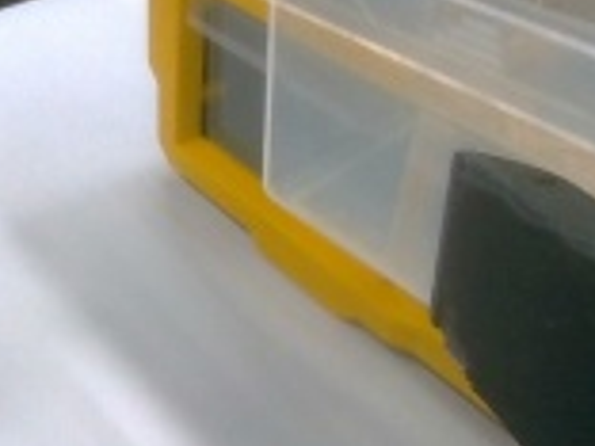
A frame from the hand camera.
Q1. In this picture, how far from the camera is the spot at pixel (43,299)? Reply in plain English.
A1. The camera's distance to the spot at pixel (43,299) comes out to 0.344 m.

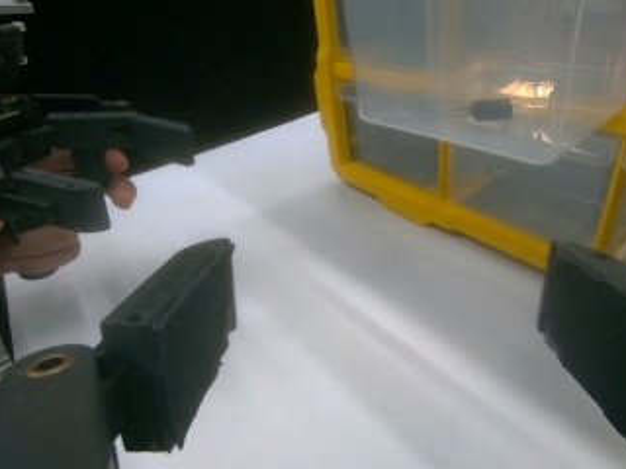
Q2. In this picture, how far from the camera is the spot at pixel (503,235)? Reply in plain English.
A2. The camera's distance to the spot at pixel (503,235) comes out to 0.290 m.

